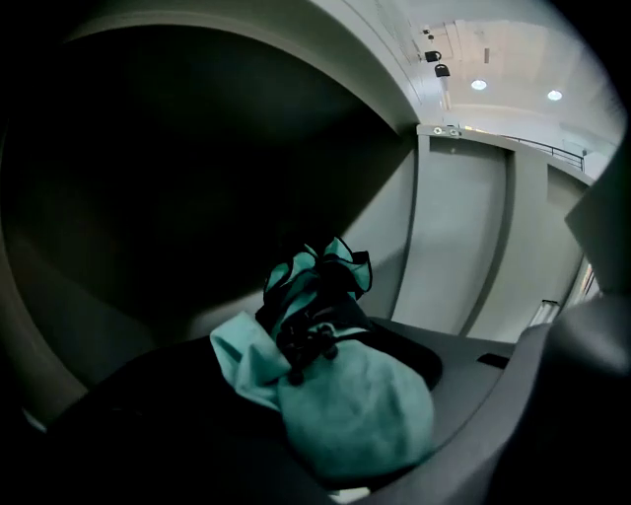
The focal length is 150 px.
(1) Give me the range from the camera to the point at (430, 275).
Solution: roughly 146 mm
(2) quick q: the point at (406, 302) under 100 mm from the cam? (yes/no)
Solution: no
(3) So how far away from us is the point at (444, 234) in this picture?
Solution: roughly 129 mm
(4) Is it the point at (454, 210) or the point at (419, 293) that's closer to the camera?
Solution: the point at (454, 210)
